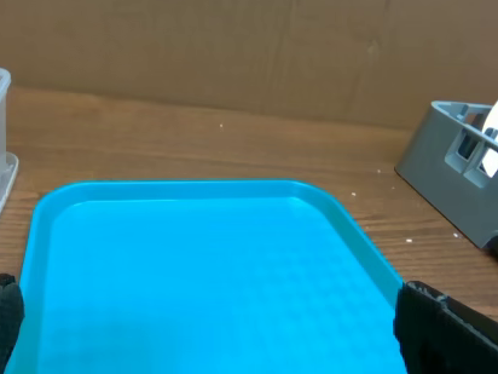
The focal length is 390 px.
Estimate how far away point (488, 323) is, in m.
0.071
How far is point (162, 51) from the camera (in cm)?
57.6
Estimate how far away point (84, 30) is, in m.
0.549
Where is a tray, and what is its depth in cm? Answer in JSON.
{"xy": [207, 276], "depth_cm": 32.0}
